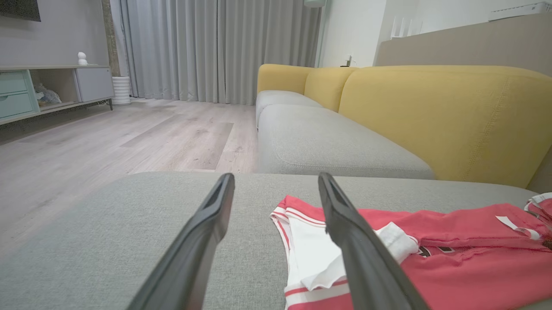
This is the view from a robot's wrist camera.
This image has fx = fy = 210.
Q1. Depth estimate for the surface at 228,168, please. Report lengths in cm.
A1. Roughly 129.5 cm.

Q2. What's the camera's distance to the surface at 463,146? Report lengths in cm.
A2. 64.2 cm or so.

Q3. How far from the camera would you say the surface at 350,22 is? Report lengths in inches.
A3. That's 85.3 in.

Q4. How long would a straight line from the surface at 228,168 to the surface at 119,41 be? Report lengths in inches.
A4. roughly 124.5 in

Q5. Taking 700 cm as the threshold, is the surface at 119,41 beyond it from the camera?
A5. nope

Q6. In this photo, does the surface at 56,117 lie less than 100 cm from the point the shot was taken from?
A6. nope

